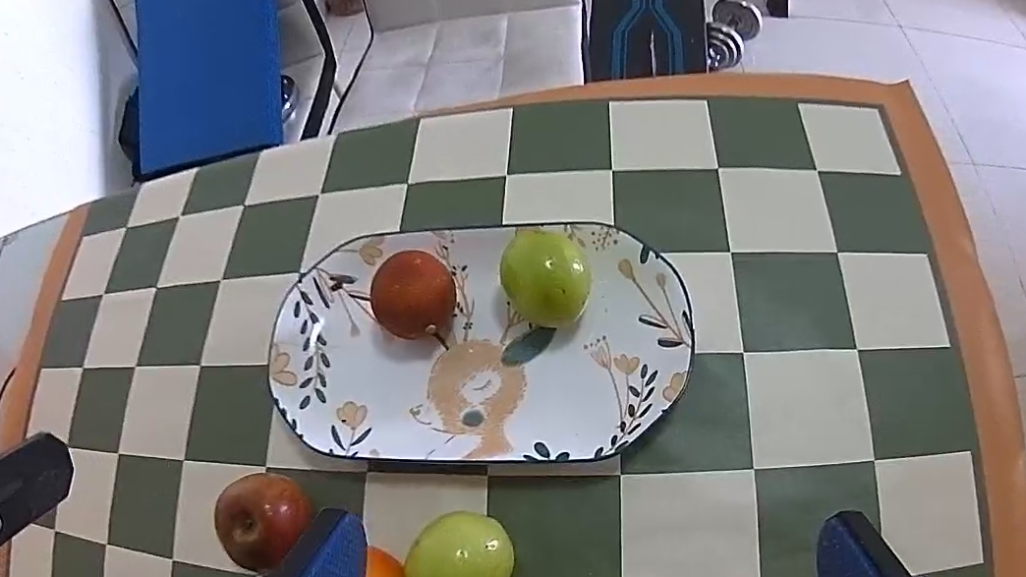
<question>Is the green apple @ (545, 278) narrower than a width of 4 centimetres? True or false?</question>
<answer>false</answer>
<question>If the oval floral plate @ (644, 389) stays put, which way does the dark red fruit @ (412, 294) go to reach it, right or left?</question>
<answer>right</answer>
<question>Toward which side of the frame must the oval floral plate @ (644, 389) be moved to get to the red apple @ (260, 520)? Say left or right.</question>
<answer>left</answer>
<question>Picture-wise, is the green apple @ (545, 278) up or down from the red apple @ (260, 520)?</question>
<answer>up</answer>
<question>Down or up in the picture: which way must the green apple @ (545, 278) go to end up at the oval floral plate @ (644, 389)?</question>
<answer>down</answer>
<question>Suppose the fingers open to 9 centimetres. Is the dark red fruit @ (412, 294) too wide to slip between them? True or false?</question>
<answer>false</answer>
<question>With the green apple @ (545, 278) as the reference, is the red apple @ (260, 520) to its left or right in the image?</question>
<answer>left</answer>
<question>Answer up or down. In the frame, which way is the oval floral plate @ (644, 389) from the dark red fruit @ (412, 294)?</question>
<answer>down</answer>
